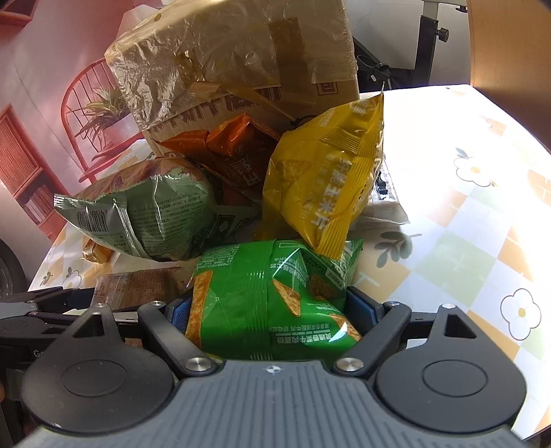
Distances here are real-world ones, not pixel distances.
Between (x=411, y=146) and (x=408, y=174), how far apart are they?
59mm

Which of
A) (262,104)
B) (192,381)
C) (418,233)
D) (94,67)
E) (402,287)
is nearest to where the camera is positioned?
(192,381)

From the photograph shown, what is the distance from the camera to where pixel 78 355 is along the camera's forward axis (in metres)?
0.047

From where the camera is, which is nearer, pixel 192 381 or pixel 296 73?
pixel 192 381

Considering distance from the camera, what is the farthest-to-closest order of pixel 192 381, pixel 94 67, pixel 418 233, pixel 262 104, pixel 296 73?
pixel 94 67, pixel 262 104, pixel 296 73, pixel 418 233, pixel 192 381

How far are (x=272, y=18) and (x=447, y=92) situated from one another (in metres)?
0.397

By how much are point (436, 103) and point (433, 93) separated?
59 millimetres

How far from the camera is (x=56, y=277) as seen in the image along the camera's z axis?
0.307 meters

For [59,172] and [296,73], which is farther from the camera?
[59,172]

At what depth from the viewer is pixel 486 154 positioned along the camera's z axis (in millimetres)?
226

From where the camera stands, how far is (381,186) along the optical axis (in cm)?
21.3

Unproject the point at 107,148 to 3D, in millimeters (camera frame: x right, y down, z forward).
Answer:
(-626, -283, 784)

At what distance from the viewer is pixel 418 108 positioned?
1.131ft

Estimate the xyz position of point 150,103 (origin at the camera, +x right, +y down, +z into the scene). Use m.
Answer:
(-0.157, -0.152, 0.272)

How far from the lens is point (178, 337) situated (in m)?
0.067

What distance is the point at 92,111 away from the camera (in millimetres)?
674

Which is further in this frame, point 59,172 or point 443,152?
point 59,172

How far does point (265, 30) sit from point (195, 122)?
0.460 feet

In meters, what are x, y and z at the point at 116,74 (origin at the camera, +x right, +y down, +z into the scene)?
(-0.205, -0.195, 0.243)

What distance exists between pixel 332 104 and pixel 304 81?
0.123 feet

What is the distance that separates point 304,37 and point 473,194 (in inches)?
8.62

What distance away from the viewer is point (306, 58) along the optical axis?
0.672 feet

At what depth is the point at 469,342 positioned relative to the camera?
0.053 metres
